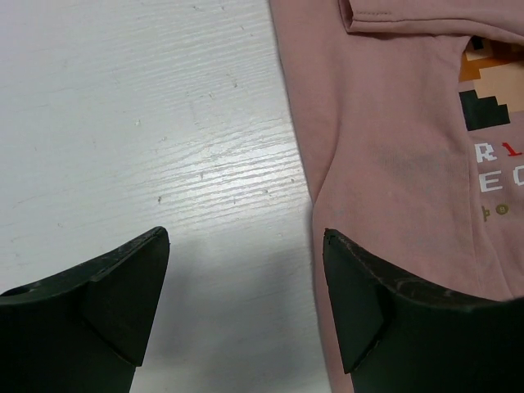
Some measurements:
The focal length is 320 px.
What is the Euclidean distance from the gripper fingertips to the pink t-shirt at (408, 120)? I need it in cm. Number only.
14.1

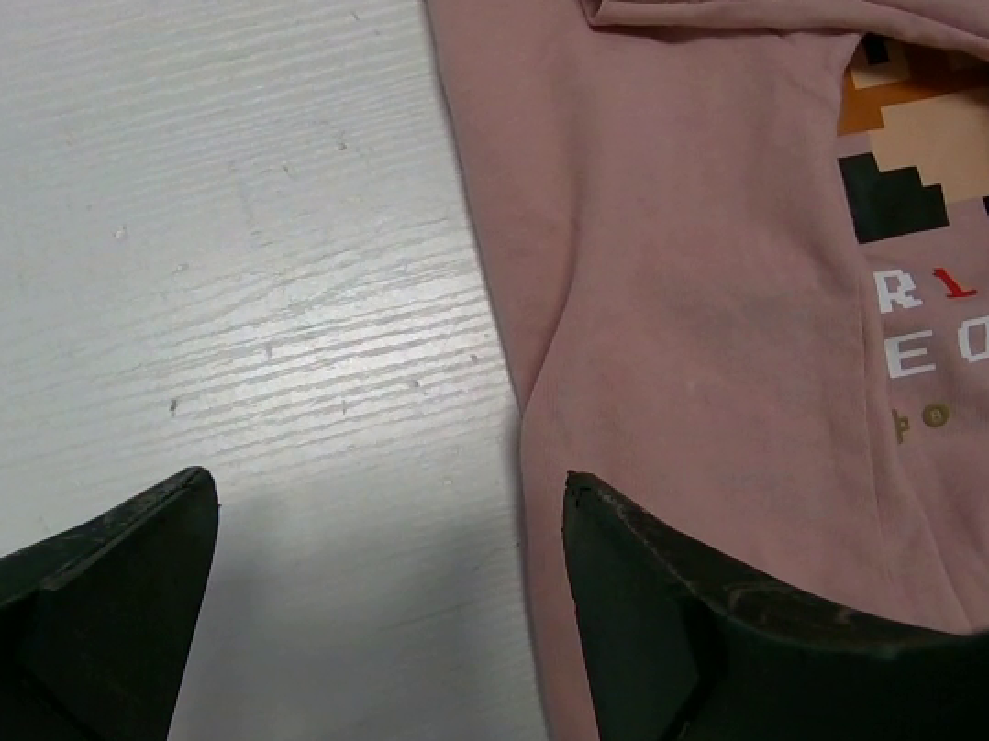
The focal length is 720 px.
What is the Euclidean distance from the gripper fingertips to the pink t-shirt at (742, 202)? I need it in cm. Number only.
14.5

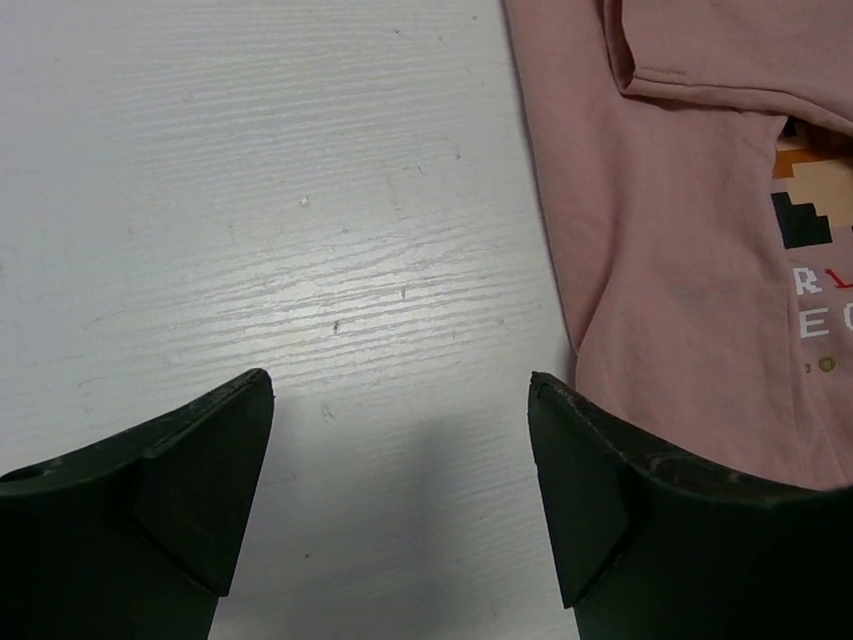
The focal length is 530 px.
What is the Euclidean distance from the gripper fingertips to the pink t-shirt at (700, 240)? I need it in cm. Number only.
16.6

